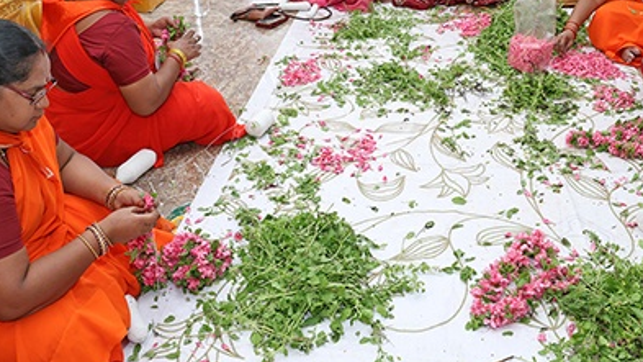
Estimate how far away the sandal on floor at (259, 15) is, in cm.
445.7
